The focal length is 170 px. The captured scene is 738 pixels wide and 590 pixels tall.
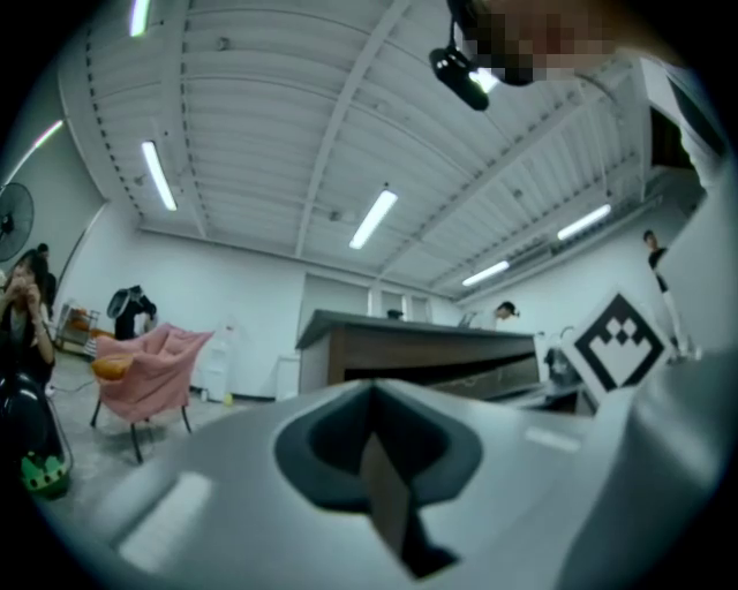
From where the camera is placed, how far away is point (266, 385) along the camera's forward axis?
2419mm

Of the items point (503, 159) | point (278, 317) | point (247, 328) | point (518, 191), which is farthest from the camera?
point (278, 317)

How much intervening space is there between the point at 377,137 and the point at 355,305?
119.68 inches

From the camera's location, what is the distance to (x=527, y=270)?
3217 mm

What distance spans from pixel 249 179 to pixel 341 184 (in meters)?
1.288

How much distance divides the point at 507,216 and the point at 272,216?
12.991 ft

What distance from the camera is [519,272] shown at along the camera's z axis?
3393 millimetres

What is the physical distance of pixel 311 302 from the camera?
3.330 metres

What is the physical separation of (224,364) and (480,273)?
511.3cm

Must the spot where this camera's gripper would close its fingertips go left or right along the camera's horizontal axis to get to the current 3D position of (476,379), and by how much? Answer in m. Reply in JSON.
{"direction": "right", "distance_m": 0.196}

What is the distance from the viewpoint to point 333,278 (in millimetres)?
3707

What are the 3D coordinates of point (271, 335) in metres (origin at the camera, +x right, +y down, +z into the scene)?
(-1.719, 0.685, 2.728)

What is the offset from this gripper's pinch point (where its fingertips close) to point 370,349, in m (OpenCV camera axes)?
(-0.008, 0.014, 0.103)

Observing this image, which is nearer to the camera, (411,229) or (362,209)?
(362,209)

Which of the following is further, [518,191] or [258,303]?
[258,303]

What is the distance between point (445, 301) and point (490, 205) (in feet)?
11.291

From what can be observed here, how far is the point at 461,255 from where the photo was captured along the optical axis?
3.522 meters

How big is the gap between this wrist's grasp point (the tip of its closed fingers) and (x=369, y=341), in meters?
0.107

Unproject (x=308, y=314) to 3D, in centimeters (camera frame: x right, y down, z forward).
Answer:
(-120.1, 33.9, 321.9)

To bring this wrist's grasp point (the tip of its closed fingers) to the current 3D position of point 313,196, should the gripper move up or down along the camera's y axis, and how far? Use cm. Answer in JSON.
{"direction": "up", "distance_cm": 136.6}

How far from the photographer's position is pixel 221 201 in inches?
79.83

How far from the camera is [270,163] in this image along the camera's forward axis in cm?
165.7

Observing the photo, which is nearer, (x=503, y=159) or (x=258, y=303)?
(x=503, y=159)

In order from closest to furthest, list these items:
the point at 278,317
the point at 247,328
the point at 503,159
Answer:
the point at 503,159, the point at 247,328, the point at 278,317

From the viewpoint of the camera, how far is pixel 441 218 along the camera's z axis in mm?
2430

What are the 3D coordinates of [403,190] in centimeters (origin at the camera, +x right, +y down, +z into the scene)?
(44.3, -146.4, 215.6)

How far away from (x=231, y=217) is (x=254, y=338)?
2.131 m
